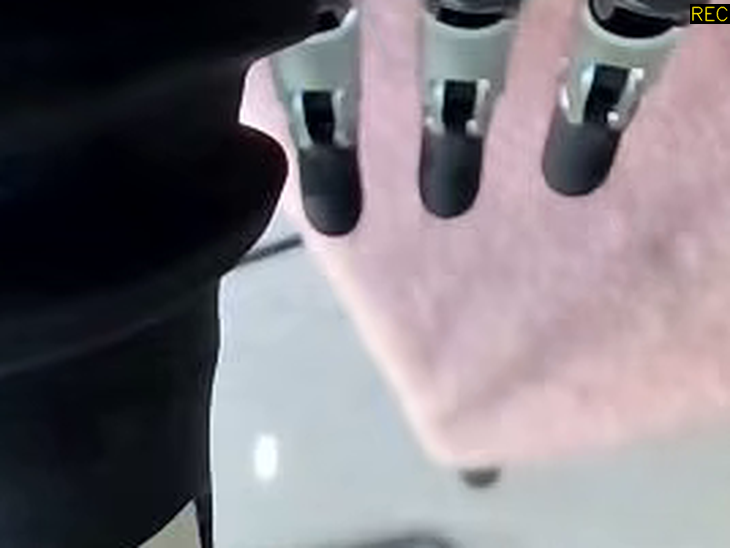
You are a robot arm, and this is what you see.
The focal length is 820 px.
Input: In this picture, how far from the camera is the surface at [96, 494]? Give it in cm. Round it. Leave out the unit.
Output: 7
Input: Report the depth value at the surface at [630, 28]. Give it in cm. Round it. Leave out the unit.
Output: 13
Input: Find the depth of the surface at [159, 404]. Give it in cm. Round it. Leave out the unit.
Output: 7
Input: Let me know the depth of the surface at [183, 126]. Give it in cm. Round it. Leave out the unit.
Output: 6
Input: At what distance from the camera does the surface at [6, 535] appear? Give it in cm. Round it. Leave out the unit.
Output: 7
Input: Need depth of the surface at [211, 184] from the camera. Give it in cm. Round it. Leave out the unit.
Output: 6
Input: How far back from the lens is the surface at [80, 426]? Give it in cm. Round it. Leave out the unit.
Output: 7
